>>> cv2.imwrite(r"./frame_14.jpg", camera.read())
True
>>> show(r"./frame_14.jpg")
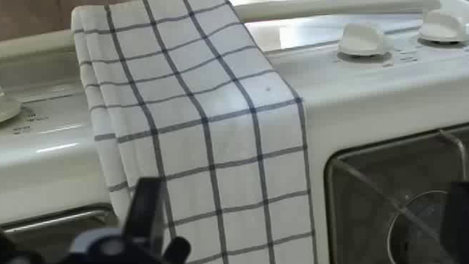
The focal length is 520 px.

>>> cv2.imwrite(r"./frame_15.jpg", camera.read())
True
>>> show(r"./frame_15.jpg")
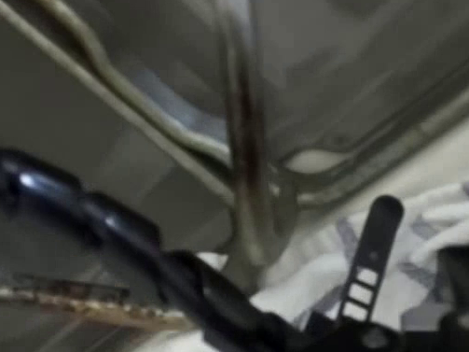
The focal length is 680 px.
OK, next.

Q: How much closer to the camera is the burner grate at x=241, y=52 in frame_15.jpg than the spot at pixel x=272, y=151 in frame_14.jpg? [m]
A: 0.281 m.
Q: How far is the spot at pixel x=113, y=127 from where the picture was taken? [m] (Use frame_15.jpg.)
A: Approx. 0.207 m.
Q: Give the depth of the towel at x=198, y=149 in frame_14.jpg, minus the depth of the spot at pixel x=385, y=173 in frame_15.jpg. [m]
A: 0.215 m.
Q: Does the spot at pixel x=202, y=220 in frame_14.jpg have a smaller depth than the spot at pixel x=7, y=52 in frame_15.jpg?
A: No.
